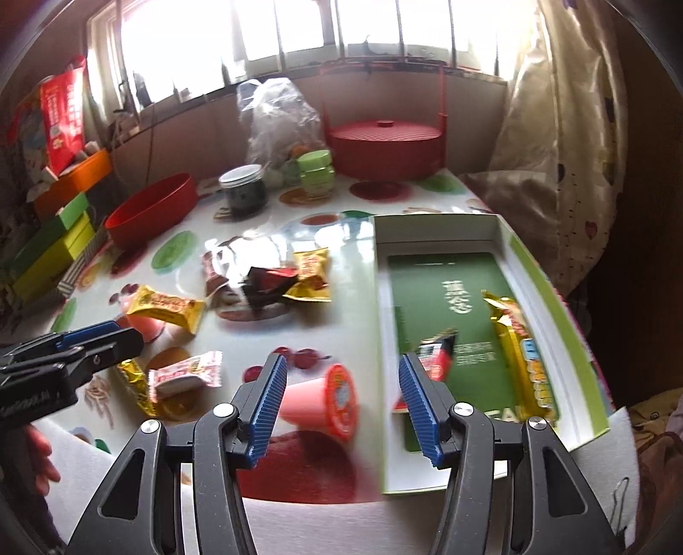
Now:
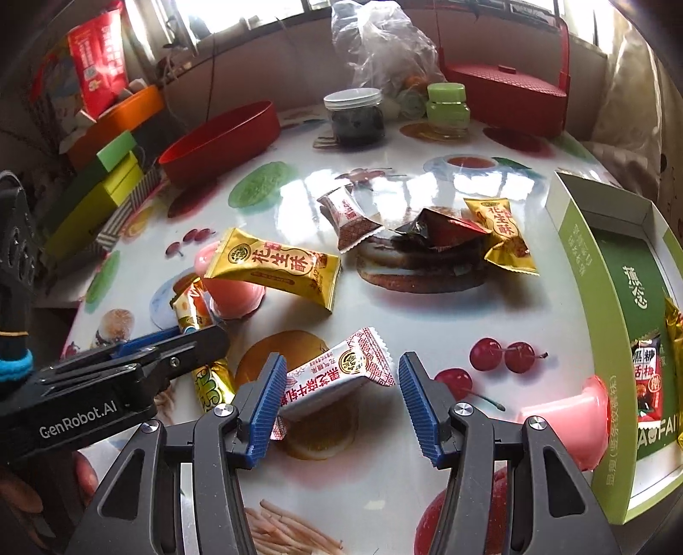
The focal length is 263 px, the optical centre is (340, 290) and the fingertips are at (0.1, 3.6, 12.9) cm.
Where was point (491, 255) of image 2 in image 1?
[291, 291]
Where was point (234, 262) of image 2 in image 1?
[142, 305]
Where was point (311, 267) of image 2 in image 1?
[182, 307]
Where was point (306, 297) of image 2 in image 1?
[182, 326]
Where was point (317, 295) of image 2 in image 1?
[186, 325]
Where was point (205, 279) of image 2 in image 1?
[127, 315]
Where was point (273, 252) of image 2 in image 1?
[162, 299]
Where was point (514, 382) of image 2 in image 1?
[298, 375]
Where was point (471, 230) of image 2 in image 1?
[281, 276]
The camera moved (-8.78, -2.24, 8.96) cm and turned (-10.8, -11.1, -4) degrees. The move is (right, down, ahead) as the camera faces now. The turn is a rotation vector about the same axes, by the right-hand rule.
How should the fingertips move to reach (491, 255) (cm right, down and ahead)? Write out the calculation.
In image 1: (291, 291)
Lens distortion: too large to triangulate
Estimated depth ≈ 13.8 cm
Right of the camera ≈ 9.0 cm
Down from the camera ≈ -2.1 cm
From the fingertips = (right, down, depth) - fingertips = (9.0, -2.1, 13.8) - (0.1, 3.6, 12.9) = (8.9, -5.7, 0.9) cm
Between the fingers? no
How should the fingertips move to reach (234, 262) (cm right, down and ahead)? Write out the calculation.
In image 1: (142, 305)
Lens distortion: too large to triangulate
Estimated depth ≈ 14.2 cm
Right of the camera ≈ -6.1 cm
Down from the camera ≈ -1.6 cm
From the fingertips = (right, down, depth) - fingertips = (-6.1, -1.6, 14.2) - (0.1, 3.6, 12.9) = (-6.2, -5.2, 1.3) cm
Between the fingers? no
